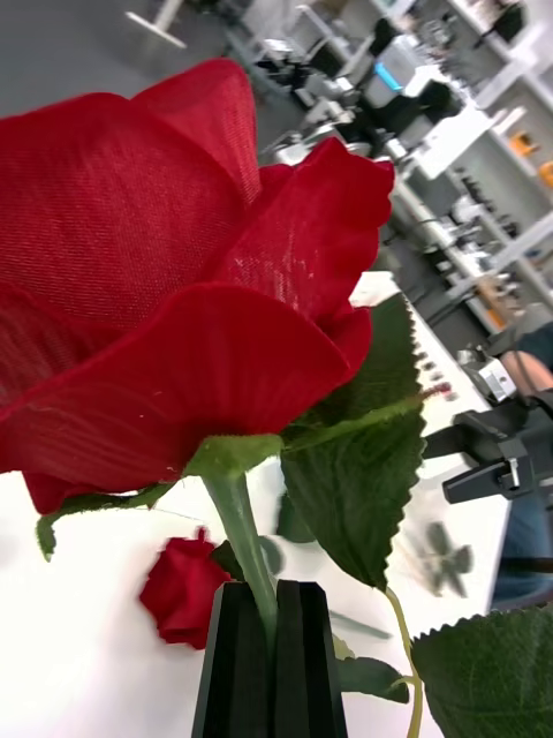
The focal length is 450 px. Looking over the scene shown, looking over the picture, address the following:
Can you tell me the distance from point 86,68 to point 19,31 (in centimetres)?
37.0

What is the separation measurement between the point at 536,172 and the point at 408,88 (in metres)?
3.437

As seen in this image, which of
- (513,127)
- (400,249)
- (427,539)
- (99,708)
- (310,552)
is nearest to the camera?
(99,708)

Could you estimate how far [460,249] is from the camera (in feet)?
9.098

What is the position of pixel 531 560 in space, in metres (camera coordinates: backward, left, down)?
(-1.338, -0.771, 0.575)

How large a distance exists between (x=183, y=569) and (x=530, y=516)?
1.458 metres

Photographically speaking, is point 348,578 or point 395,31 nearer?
point 348,578

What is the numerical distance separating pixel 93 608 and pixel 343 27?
255.39 inches

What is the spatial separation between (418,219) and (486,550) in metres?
2.438

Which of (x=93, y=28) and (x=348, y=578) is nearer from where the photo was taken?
(x=348, y=578)

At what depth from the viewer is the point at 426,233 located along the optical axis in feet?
9.323

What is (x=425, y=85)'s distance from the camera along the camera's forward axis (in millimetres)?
1878

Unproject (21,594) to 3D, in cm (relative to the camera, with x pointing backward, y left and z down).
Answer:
(-31.0, 17.5, 15.6)

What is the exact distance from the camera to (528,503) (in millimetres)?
1464

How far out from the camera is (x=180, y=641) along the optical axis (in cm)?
34.6

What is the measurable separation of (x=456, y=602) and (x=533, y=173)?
5084 millimetres

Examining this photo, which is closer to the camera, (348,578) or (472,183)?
(348,578)

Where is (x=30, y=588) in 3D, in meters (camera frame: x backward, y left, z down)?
(-0.315, 0.172, 0.155)

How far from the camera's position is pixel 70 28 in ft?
9.231

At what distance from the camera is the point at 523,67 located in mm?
4410

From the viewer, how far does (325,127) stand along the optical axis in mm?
2098

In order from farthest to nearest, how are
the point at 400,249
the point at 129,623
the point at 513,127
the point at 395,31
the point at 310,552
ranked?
the point at 513,127
the point at 400,249
the point at 395,31
the point at 310,552
the point at 129,623

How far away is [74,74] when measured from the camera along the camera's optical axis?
99.24 inches
